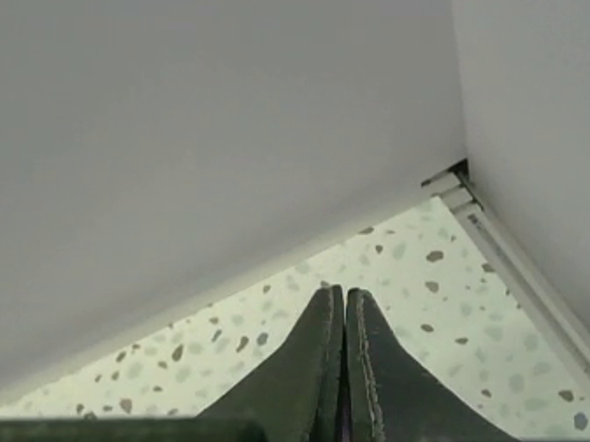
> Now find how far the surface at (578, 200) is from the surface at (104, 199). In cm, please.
44.6
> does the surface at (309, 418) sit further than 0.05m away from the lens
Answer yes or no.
yes
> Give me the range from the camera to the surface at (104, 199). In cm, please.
68.4
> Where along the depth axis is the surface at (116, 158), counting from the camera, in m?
0.659
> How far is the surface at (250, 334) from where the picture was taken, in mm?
753
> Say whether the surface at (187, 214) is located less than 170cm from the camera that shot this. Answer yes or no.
yes
